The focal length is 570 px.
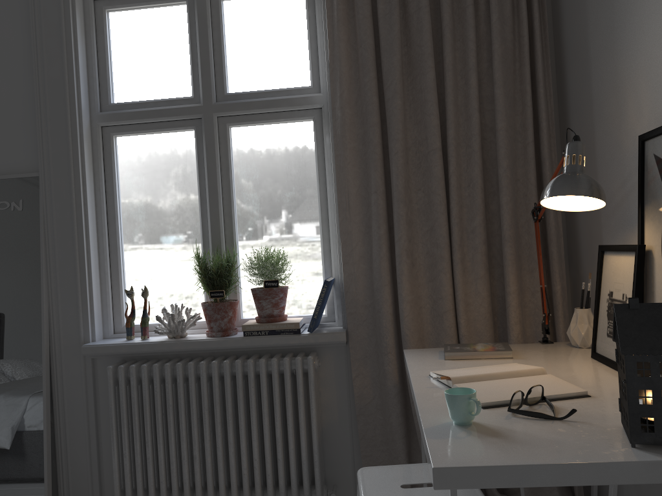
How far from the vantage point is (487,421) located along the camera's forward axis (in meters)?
1.16

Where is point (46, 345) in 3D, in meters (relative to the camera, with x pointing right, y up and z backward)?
(-1.18, -0.41, -2.38)

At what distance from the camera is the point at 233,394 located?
7.48 feet

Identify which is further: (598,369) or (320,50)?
(320,50)

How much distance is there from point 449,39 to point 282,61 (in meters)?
0.73

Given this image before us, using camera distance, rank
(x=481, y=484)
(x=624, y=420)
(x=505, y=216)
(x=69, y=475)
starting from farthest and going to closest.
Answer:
(x=69, y=475), (x=505, y=216), (x=624, y=420), (x=481, y=484)

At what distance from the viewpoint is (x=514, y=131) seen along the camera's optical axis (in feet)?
7.14

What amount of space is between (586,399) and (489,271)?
3.12 ft

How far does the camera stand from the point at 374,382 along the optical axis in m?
2.24

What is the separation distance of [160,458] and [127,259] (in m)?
0.85

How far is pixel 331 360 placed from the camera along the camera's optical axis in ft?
7.67

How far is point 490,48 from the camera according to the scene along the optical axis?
222 cm

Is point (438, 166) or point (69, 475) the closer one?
point (438, 166)

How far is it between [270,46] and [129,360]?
147 centimetres

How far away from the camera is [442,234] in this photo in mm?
2156

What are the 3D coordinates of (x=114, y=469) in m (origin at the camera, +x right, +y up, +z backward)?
(-0.86, -0.89, -2.28)

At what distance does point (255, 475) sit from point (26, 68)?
1.94 m

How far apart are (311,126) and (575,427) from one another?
67.5 inches

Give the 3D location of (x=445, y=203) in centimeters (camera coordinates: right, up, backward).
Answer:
(43, 16, -217)

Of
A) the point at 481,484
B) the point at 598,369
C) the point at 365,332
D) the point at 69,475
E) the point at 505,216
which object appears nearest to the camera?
the point at 481,484

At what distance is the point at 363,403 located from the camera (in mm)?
2251

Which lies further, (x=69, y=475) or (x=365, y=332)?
(x=69, y=475)

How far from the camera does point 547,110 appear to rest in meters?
2.14
